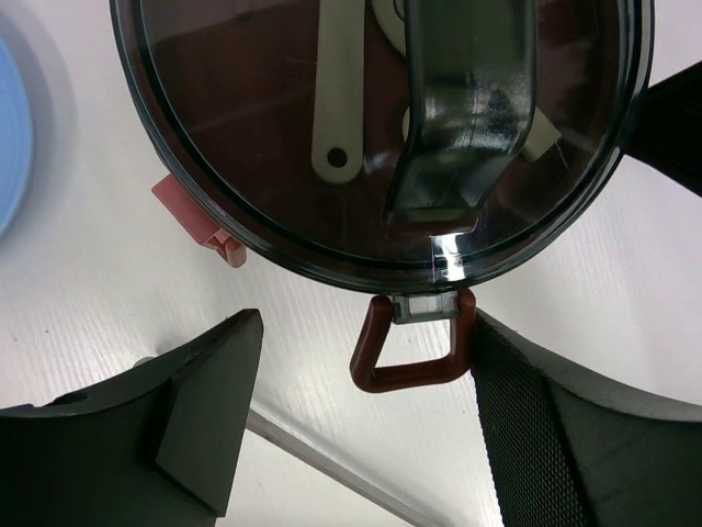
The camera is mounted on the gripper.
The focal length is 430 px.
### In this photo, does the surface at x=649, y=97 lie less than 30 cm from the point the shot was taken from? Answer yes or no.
Yes.

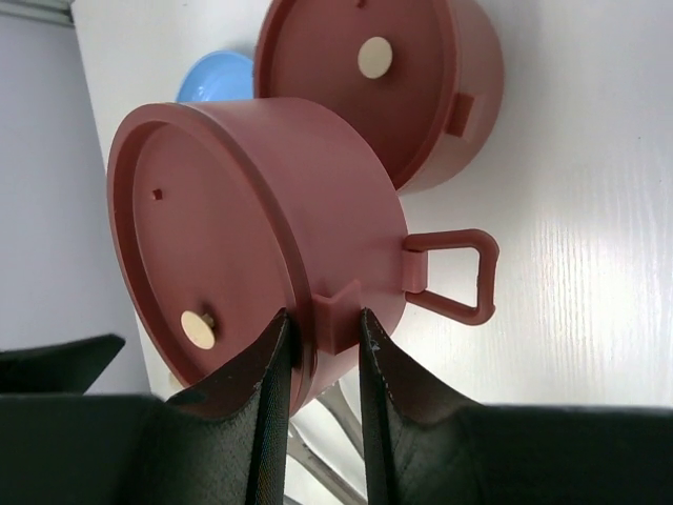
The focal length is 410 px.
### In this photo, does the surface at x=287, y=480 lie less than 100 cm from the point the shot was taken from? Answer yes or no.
Yes.

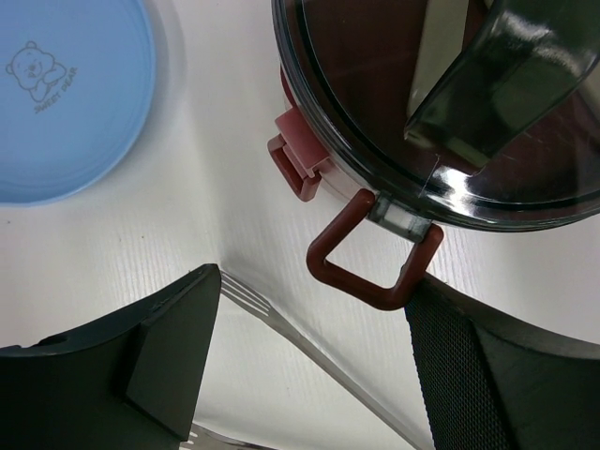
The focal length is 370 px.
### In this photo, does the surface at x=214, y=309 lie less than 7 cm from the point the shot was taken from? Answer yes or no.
No.

